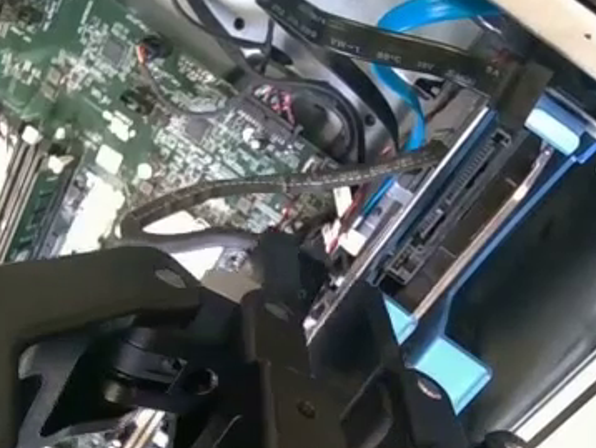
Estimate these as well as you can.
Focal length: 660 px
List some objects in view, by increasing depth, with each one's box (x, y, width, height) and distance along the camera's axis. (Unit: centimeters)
1. black cable: [291, 33, 110, 115]; 31.4 cm
2. black cable: [293, 210, 43, 36]; 32.7 cm
3. black RAM slot: [30, 167, 45, 91]; 37.8 cm

